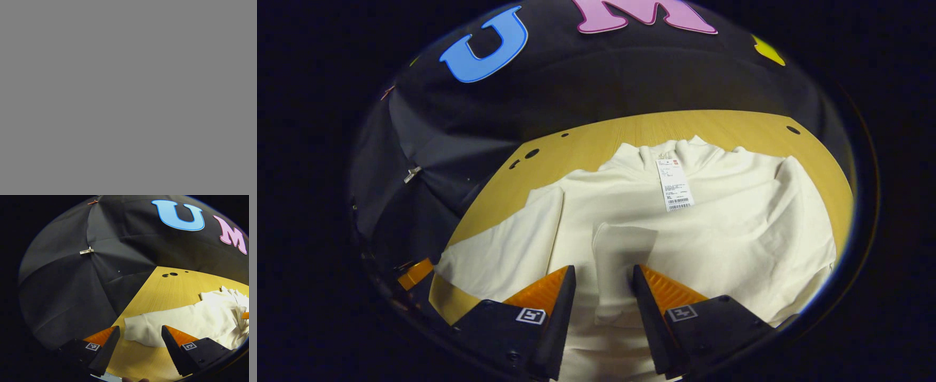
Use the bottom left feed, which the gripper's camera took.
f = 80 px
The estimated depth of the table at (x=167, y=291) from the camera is 31 cm.
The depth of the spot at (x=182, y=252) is 41 cm.
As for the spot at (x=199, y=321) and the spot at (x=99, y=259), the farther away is the spot at (x=99, y=259).
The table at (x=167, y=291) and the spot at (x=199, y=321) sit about 20 cm from each other.
